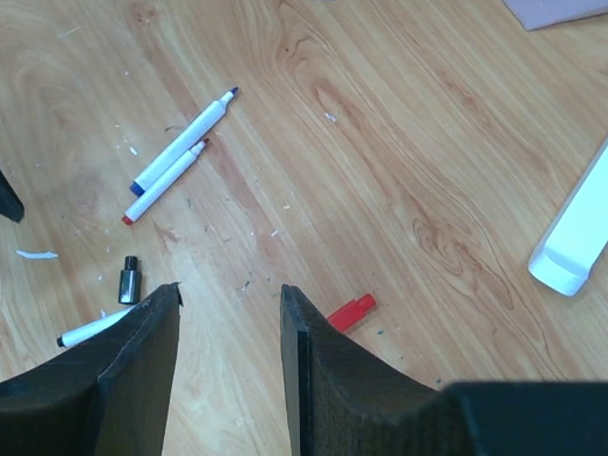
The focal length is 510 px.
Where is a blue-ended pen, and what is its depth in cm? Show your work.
Location: (210, 117)
Edges: (134, 192), (237, 89)
Apparent span = √((237 - 134)² + (192 - 89)²) = 146 px
Real span ≈ 11.0 cm
Depth = focal length × real span / apparent span = 510 × 11.0 / 146 = 38.4 cm
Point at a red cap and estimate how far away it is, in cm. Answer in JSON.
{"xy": [357, 306], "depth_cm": 32.3}
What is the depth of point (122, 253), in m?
0.367
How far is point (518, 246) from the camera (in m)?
0.331
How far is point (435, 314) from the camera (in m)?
0.327
